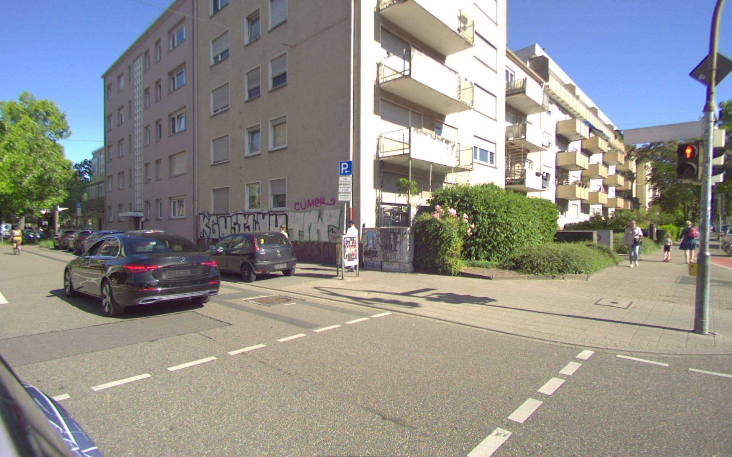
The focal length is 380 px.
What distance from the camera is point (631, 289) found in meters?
9.11

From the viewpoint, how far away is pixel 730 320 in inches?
257

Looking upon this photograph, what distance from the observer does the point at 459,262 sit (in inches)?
455

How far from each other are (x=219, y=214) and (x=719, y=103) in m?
20.6

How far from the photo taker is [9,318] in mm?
6475

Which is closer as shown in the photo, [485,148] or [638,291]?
[638,291]

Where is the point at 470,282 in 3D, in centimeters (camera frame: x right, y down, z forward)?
(298, 144, 1028)

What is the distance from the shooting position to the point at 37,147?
1329 inches

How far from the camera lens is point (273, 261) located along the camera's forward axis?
11039 millimetres

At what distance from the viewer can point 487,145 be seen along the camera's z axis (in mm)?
22010

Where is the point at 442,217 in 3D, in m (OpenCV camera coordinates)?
(2.54, -0.29, 11.73)

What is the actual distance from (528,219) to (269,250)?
891 centimetres

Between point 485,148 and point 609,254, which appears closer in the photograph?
point 609,254

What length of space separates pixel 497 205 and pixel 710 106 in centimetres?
688

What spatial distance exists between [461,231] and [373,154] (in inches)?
189

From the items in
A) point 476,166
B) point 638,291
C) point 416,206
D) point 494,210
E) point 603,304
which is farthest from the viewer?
point 476,166

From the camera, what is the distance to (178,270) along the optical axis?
229 inches

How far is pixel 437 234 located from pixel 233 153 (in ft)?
42.8

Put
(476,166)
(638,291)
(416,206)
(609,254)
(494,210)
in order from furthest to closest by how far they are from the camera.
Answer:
1. (476,166)
2. (416,206)
3. (609,254)
4. (494,210)
5. (638,291)

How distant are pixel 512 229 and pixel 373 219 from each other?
4.90 metres

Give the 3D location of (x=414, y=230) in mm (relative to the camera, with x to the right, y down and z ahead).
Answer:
(1741, 108, 12133)

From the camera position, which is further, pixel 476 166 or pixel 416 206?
pixel 476 166

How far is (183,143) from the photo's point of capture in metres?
24.2
